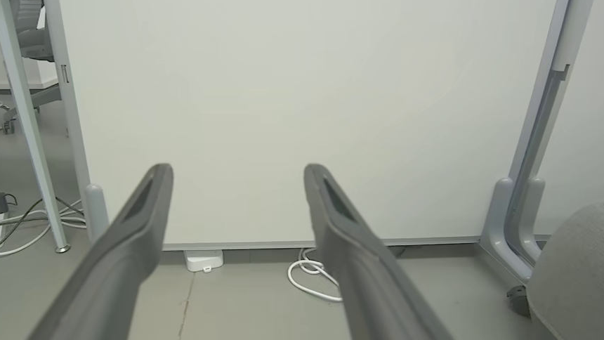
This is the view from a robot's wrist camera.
Along the camera's viewing axis, point (1,303) is 704 millimetres out.
The vector from point (1,303) to point (525,272) has a length of 1209 millimetres.
The estimated distance from point (532,225) to point (142,36) is 1028 millimetres.
Looking through the camera, point (525,272) is about 866 millimetres away.
